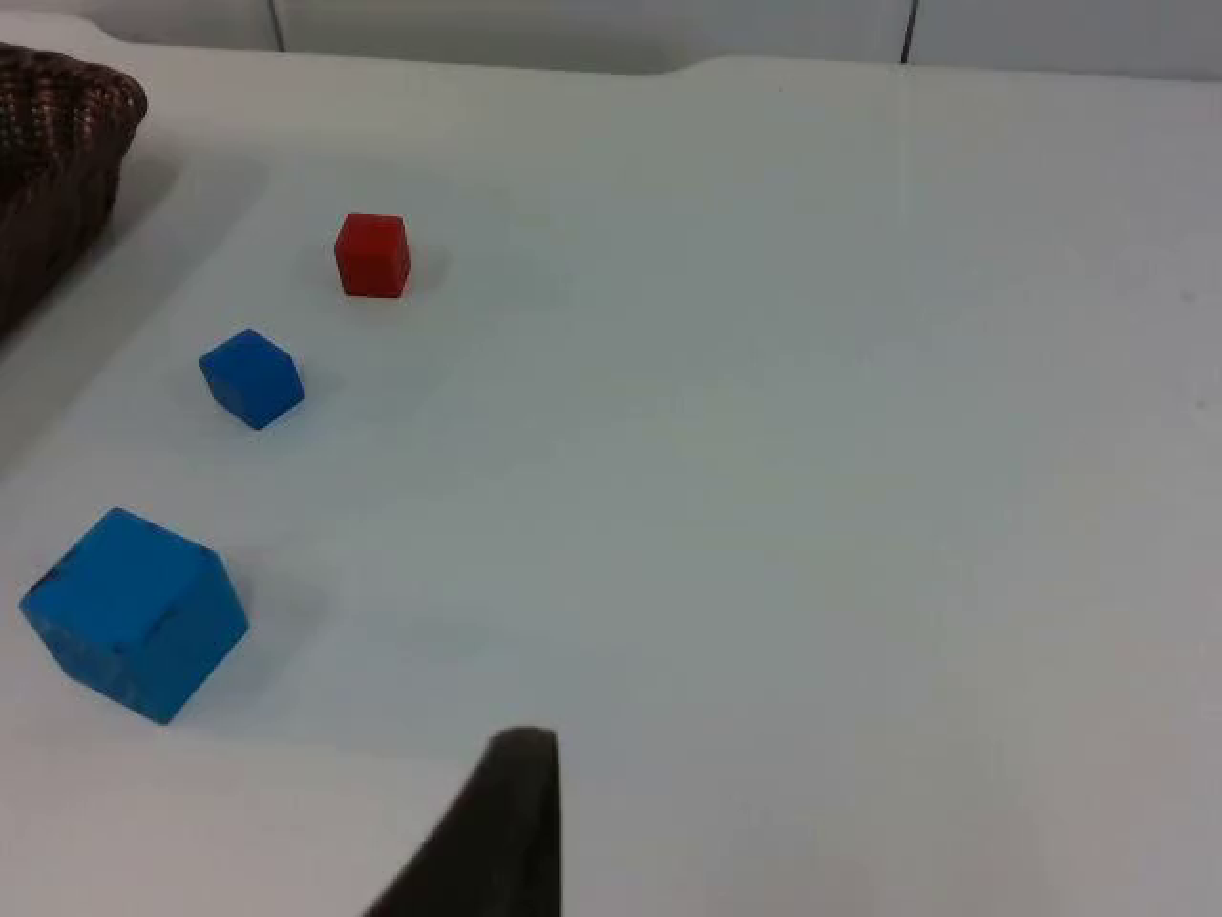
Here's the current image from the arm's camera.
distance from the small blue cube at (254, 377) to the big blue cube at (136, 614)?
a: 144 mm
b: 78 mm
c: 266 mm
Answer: a
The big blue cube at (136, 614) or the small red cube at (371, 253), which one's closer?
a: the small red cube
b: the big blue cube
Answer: b
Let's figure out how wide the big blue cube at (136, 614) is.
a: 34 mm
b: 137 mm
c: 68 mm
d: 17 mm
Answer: c
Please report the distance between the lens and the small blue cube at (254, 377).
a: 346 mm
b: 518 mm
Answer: b
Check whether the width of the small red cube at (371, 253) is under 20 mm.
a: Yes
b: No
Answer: b
